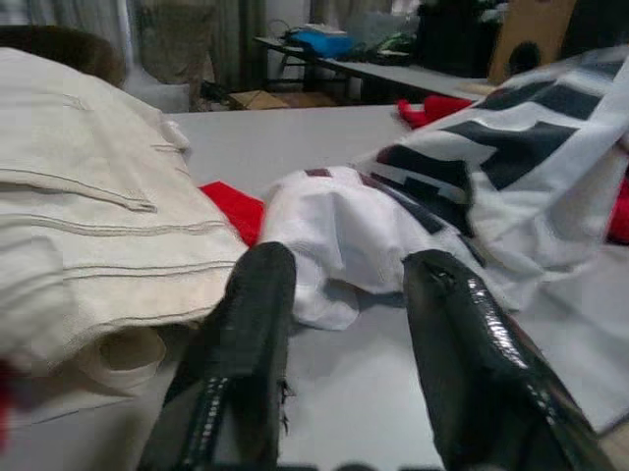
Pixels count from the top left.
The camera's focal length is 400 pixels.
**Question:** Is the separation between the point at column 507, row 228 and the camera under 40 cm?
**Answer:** Yes

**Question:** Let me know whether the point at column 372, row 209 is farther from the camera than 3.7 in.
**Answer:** Yes

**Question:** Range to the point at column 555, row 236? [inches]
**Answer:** 11.6 in

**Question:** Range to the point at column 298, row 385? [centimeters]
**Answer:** 20.8 cm

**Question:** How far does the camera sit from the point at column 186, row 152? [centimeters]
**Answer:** 48.7 cm

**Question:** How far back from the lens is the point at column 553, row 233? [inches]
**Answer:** 11.6 in

